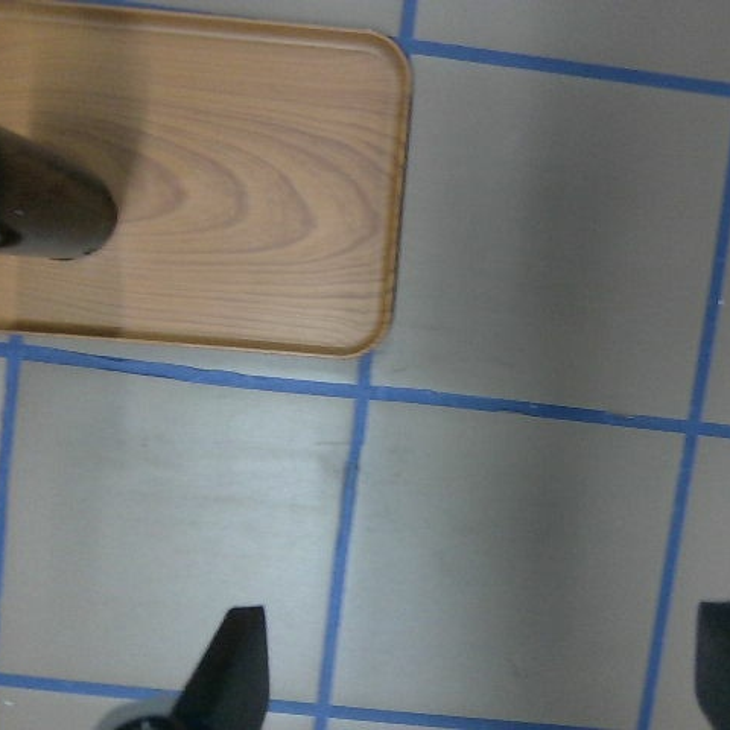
up or down in the picture so the gripper points at the wooden tray seen at (x=244, y=140)
Answer in a sentence.
Head up to aim at the wooden tray seen at (x=244, y=140).
How far do I need to slide sideways to line up with the wooden tray seen at (x=244, y=140) (meters)? Reply in plain English.
0.135 meters left to line up with the wooden tray seen at (x=244, y=140).
How far is the wooden tray seen at (x=244, y=140) beyond where the jaws currently end, along the gripper axis (meters)? Tell me briefly.
0.343 meters from the fingertips.
